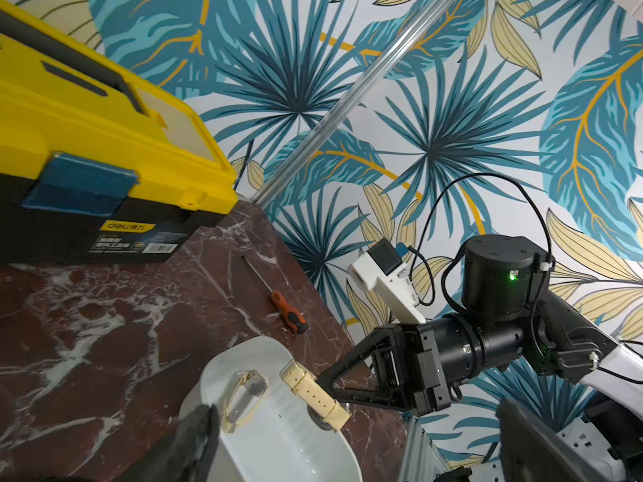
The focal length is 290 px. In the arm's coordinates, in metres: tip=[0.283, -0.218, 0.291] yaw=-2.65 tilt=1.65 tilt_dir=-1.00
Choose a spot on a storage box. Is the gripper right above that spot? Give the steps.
Storage box: pixel (285, 464)
Spot straight below the gripper: below the image
Offset right in the image: about 0.158 m
Offset up in the image: about 0.199 m
Image right, in the arm's axes = (cos(yaw), sin(yaw)) = (cos(-2.65), sin(-2.65)) = (-0.882, -0.472)
Image up, in the arm's axes = (-sin(yaw), cos(yaw)) = (0.472, -0.882)
Move = offset right * image right + offset up * image up = 0.158 * (-0.882, -0.472) + 0.199 * (0.472, -0.882) = (-0.045, -0.250) m
Target = tip + move = (0.283, -0.218) + (-0.045, -0.250) = (0.238, -0.468) m
Length of the move = sqrt((-0.045)^2 + (-0.250)^2) = 0.254 m
Lined up (within 0.02 m)? 0.254 >= 0.02, so no
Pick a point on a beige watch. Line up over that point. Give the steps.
Beige watch: pixel (311, 391)
Spot straight below the gripper: below the image
Offset right in the image: about 0.045 m
Offset up in the image: about 0.105 m
Image right, in the arm's axes = (cos(yaw), sin(yaw)) = (cos(-2.65), sin(-2.65)) = (-0.882, -0.472)
Image up, in the arm's axes = (-sin(yaw), cos(yaw)) = (0.472, -0.882)
Move = offset right * image right + offset up * image up = 0.045 * (-0.882, -0.472) + 0.105 * (0.472, -0.882) = (0.010, -0.114) m
Target = tip + move = (0.283, -0.218) + (0.010, -0.114) = (0.293, -0.332) m
Length of the move = sqrt(0.010^2 + (-0.114)^2) = 0.114 m
Already lined up (within 0.02 m)? 0.114 >= 0.02, so no
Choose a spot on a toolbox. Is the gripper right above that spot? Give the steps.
Toolbox: pixel (77, 118)
Spot straight below the gripper: below the image
Offset right in the image: about -0.221 m
Offset up in the image: about 0.182 m
Image right, in the arm's axes = (cos(yaw), sin(yaw)) = (cos(-2.65), sin(-2.65)) = (-0.882, -0.472)
Image up, in the arm's axes = (-sin(yaw), cos(yaw)) = (0.472, -0.882)
Move = offset right * image right + offset up * image up = -0.221 * (-0.882, -0.472) + 0.182 * (0.472, -0.882) = (0.281, -0.056) m
Target = tip + move = (0.283, -0.218) + (0.281, -0.056) = (0.564, -0.274) m
Length of the move = sqrt(0.281^2 + (-0.056)^2) = 0.287 m
Lined up (within 0.02 m)? 0.287 >= 0.02, so no
